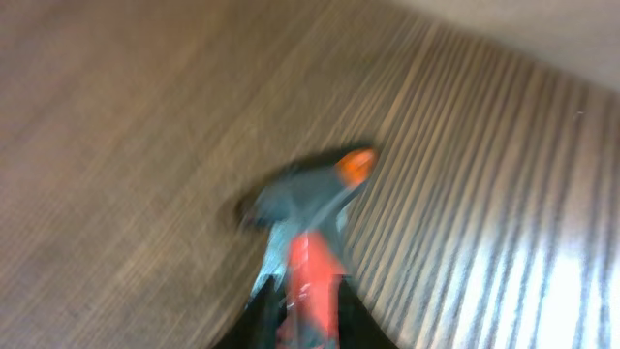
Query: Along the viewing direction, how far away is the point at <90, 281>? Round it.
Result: 6 inches
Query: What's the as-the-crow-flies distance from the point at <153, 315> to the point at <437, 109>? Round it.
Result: 7 inches
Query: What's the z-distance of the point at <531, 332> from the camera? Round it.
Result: 6 inches
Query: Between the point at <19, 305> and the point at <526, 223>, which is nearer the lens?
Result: the point at <19, 305>
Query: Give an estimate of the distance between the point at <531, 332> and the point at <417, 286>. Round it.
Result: 2 inches
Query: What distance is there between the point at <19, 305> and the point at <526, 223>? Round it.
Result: 10 inches
